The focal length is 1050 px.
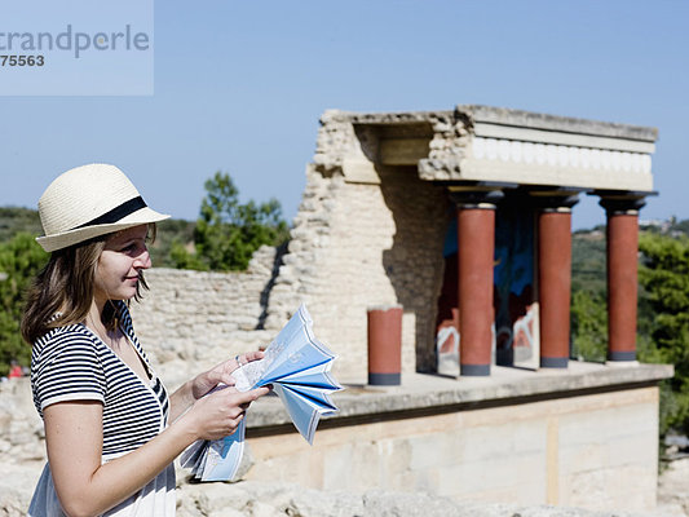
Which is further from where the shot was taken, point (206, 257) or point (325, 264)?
point (206, 257)

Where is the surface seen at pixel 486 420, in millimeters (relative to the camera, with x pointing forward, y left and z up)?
(12247, -1654, -1887)

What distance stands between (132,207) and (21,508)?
2176 mm

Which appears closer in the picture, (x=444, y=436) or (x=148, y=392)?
(x=148, y=392)

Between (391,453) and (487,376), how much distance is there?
2664 millimetres

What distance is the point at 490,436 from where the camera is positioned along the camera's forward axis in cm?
1229

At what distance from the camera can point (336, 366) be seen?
44.7 ft

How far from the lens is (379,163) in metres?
14.1

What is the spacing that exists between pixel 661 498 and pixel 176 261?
19.2 metres

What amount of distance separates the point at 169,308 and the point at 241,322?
166 cm

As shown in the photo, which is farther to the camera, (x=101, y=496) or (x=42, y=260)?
(x=42, y=260)

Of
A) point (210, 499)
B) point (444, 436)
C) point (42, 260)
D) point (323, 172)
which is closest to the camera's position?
point (210, 499)

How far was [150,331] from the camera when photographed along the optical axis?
49.9 ft

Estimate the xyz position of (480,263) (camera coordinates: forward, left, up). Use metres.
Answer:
(13.29, -1.71, -0.06)

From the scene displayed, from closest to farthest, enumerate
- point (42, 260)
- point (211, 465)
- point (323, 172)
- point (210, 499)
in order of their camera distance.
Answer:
point (211, 465)
point (210, 499)
point (323, 172)
point (42, 260)

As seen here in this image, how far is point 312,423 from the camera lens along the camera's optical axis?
2598 mm

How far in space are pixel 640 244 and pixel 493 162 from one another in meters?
18.8

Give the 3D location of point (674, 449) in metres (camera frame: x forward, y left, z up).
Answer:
(25.88, -8.10, -4.69)

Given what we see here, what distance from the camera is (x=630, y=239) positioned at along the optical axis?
1591 cm

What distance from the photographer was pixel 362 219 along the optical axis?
1398 centimetres

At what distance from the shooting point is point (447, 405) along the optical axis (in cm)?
1175

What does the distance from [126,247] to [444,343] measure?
12.4 meters

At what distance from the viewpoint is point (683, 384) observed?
2766 centimetres
